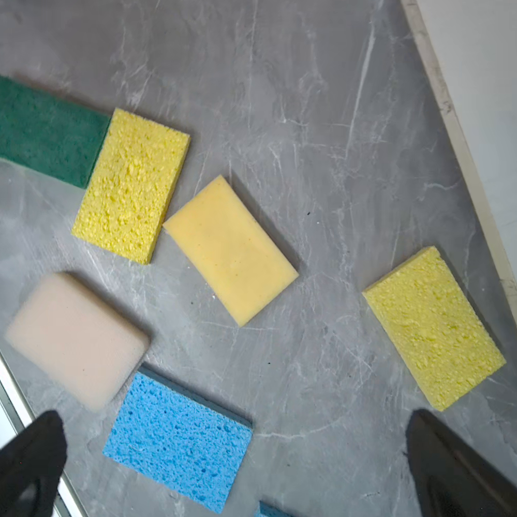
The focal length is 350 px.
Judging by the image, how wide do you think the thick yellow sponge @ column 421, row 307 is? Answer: Just about 79 mm.
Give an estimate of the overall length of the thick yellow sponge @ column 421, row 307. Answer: 125 mm, roughly.
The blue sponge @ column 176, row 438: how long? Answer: close to 120 mm
